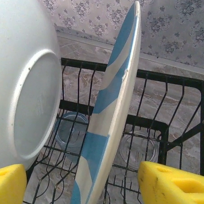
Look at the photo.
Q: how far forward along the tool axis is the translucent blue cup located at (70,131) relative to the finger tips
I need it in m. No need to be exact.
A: 0.18
